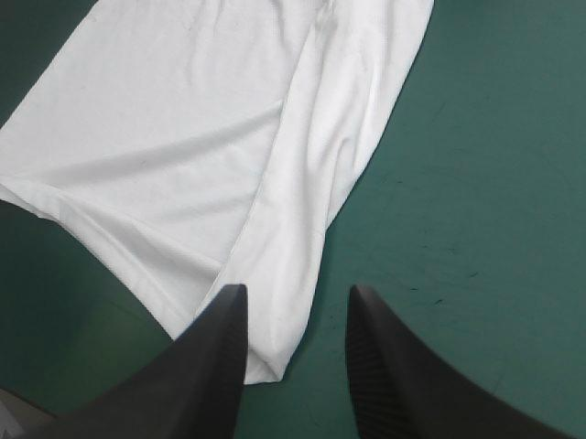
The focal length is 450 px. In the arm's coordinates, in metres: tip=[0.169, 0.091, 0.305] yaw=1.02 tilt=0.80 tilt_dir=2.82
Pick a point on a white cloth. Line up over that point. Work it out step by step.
White cloth: pixel (196, 136)
Going straight down, the gripper lands at: (361, 366)
Gap right in the picture ≈ -0.147 m
Gap up in the picture ≈ 0.205 m
Picture right, in the arm's axes = (cos(yaw), sin(yaw)) = (cos(1.02), sin(1.02)) = (0.523, 0.852)
Picture up, in the arm's axes = (-sin(yaw), cos(yaw)) = (-0.852, 0.523)
Move = gap right × picture right + gap up × picture up = -0.147 × (0.523, 0.852) + 0.205 × (-0.852, 0.523) = (-0.252, -0.018) m
Goal = tip + move = (0.169, 0.091) + (-0.252, -0.018) = (-0.083, 0.073) m
Distance to move = √((-0.252)² + (-0.018)²) = 0.253 m
Lined up to begin with (within 0.02 m)? 0.253 ≥ 0.02, so no
